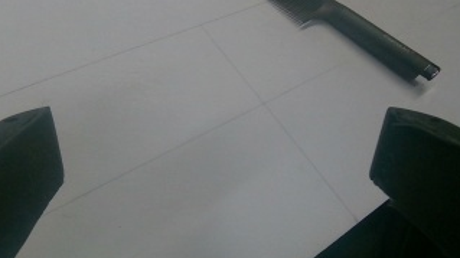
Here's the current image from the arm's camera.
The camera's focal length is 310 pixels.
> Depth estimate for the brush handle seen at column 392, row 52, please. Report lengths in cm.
roughly 26.5 cm
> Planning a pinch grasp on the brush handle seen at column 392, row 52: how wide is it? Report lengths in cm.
roughly 1.8 cm
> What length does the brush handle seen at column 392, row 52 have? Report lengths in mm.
roughly 104 mm
